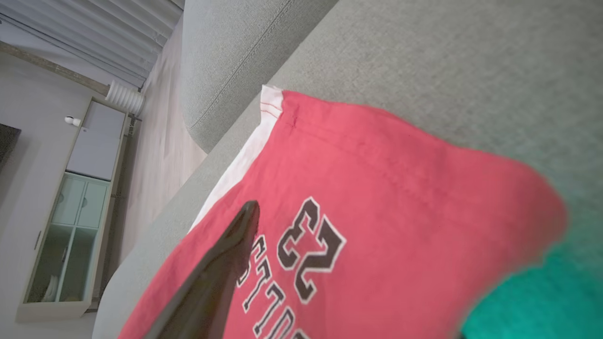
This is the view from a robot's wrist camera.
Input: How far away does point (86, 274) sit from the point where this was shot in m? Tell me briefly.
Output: 1.64 m or so.
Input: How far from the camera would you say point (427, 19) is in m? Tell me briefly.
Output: About 0.10 m from the camera.
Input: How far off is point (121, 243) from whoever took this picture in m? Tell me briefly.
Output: Depth: 1.84 m.
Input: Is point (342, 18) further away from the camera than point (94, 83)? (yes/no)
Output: no
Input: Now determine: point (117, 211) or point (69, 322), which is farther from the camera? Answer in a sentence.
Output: That's point (117, 211).
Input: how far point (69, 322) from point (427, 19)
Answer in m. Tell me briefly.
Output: ~2.52 m
